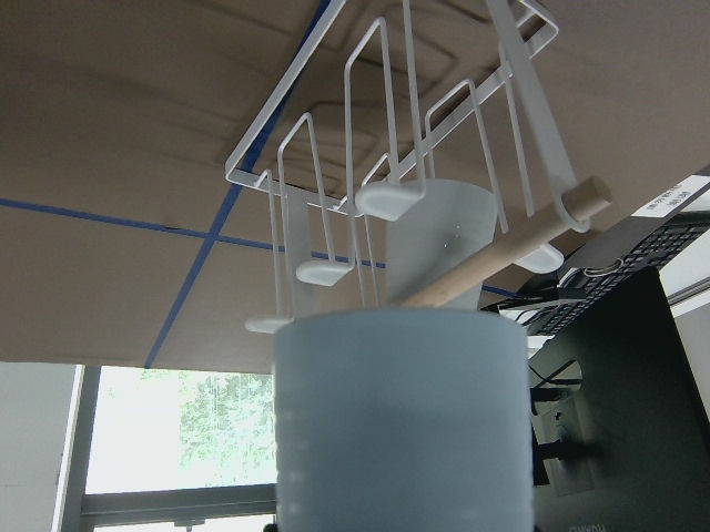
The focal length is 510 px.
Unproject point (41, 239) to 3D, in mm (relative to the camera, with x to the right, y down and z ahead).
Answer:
(-291, -23, 473)

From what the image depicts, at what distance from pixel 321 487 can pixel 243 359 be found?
718 mm

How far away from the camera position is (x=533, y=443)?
2.419ft

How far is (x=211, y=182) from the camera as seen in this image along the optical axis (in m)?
0.430

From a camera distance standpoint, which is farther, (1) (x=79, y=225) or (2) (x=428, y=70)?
(1) (x=79, y=225)

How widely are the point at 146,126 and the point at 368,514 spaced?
13.29 inches

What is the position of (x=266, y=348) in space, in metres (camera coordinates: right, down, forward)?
(-0.136, 0.128, 0.780)

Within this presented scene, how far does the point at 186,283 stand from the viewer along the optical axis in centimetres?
57.4

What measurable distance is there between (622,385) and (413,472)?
60.1 cm

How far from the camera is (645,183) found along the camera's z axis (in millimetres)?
502

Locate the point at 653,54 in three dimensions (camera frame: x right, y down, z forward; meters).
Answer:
(0.210, -0.148, 0.361)

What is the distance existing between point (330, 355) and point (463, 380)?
31mm

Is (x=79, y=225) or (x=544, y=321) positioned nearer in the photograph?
(x=79, y=225)

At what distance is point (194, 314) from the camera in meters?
0.648

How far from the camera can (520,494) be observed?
119mm

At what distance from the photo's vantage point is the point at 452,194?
30.8 cm

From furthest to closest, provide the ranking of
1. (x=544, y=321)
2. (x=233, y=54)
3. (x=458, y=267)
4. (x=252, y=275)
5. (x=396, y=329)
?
(x=544, y=321) → (x=252, y=275) → (x=233, y=54) → (x=458, y=267) → (x=396, y=329)

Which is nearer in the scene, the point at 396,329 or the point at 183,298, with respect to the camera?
the point at 396,329

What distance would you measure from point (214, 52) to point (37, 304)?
41.6 centimetres

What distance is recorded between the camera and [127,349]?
72.4 centimetres

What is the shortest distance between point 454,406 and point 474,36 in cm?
28.4

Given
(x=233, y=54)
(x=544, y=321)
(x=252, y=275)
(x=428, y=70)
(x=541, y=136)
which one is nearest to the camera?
(x=541, y=136)

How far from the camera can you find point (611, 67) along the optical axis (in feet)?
1.203
